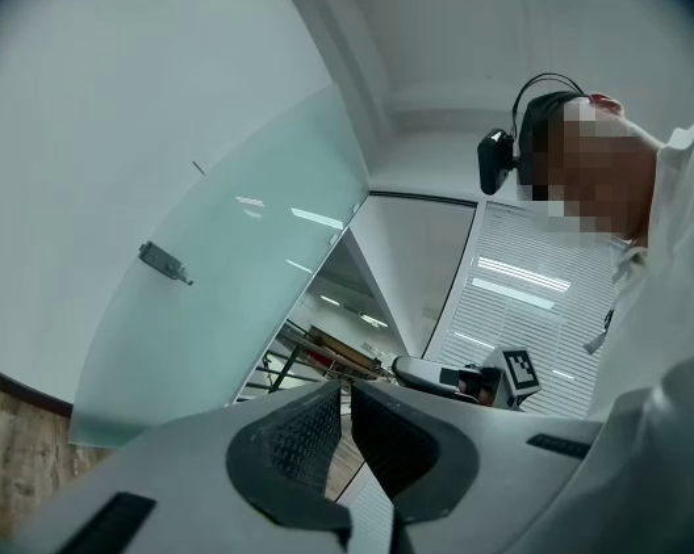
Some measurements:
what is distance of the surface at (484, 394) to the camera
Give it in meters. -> About 0.188m.
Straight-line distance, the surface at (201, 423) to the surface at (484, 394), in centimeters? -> About 27.2cm.
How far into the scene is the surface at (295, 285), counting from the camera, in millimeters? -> About 1251mm.
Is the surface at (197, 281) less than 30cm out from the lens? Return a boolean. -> False
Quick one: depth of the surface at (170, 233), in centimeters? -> About 57.1cm.
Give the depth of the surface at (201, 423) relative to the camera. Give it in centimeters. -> About 5.4cm.
